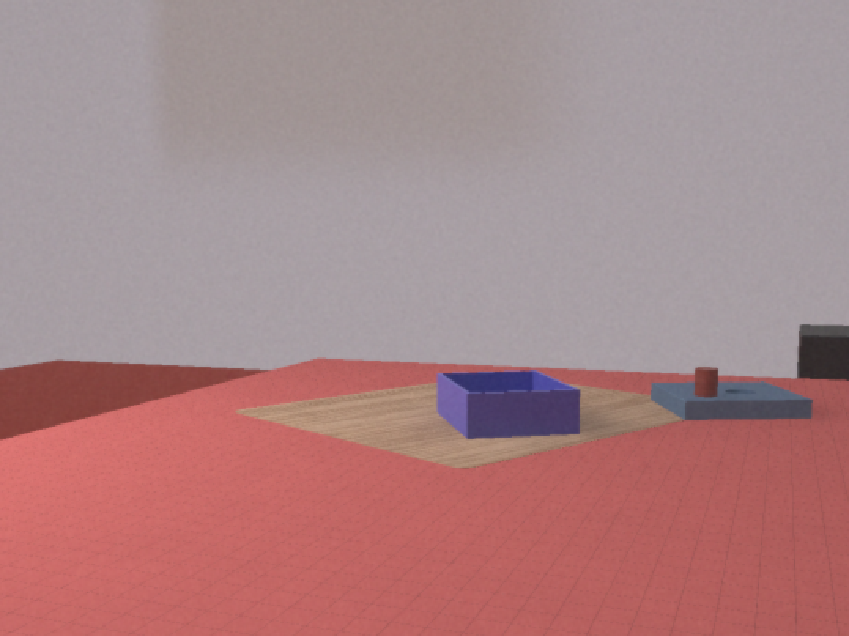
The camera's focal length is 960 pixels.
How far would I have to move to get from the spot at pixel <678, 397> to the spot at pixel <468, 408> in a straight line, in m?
0.236

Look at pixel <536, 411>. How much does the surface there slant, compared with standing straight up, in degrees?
0

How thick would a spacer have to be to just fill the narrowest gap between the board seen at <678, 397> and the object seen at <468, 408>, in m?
0.121

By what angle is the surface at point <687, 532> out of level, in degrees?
0

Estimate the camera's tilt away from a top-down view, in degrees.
85

